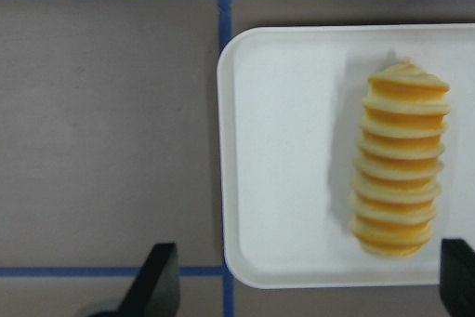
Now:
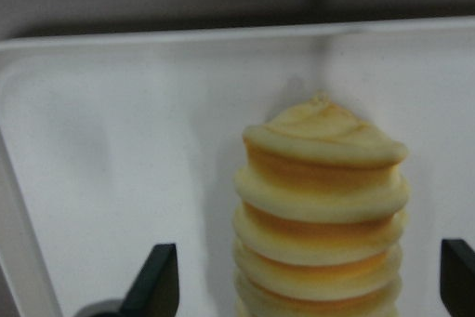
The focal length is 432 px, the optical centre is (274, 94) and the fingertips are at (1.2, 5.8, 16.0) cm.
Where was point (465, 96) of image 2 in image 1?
[474, 65]
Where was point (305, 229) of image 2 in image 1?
[403, 119]
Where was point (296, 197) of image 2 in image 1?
[400, 102]
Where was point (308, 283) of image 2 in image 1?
[402, 149]
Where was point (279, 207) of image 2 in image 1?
[391, 108]
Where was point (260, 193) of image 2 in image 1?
[381, 103]
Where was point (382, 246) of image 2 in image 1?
[439, 131]
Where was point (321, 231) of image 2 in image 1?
[411, 120]
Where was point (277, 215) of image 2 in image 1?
[390, 112]
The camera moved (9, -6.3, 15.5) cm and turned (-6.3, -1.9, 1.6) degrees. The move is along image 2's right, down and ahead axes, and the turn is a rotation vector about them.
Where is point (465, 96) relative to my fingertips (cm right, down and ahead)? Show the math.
Match in image 1: (474, 65)
Lens distortion: small
Without the rotation = (474, 65) rotated by (6.3, 1.9, -1.6) degrees = (493, 10)
Parallax in y = 10 − 96 = -86 px
Pixels from centre = 10 − 94 = -84 px
Depth = (focal length × move down − pixels from centre × move ahead) ÷ parallax = (432 × (-6.3) − (-84) × 15.5) ÷ (-86) = (-2721.6 − (-1302)) ÷ (-86) = -1419.6 ÷ (-86) = 16.5 cm
Right of the camera = (x − centre x) × depth ÷ focal length = (465 − 274) × 16.5 ÷ 432 = 7.3 cm
Down from the camera = (y − centre y) × depth ÷ focal length = (96 − 94) × 16.5 ÷ 432 = 0.1 cm
From the fingertips = (right, down, depth) − fingertips = (7.3, 0.1, 16.5) − (1.2, 5.8, 16.0) = (6.1, -5.7, 0.5) cm
Between the fingers? no
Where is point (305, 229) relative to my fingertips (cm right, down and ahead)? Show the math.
Match in image 1: (403, 119)
Lens distortion: small
Without the rotation = (403, 119) rotated by (6.3, 1.9, -1.6) degrees = (419, 68)
Parallax in y = 68 − 229 = -161 px
Pixels from centre = 68 − 94 = -26 px
Depth = (focal length × move down − pixels from centre × move ahead) ÷ parallax = (432 × (-6.3) − (-26) × 15.5) ÷ (-161) = (-2721.6 − (-403)) ÷ (-161) = -2318.6 ÷ (-161) = 14.4 cm
Right of the camera = (x − centre x) × depth ÷ focal length = (305 − 274) × 14.4 ÷ 432 = 1.0 cm
Down from the camera = (y − centre y) × depth ÷ focal length = (229 − 94) × 14.4 ÷ 432 = 4.5 cm
From the fingertips = (right, down, depth) − fingertips = (1.0, 4.5, 14.4) − (1.2, 5.8, 16.0) = (-0.2, -1.3, -1.6) cm
Between the fingers? maybe
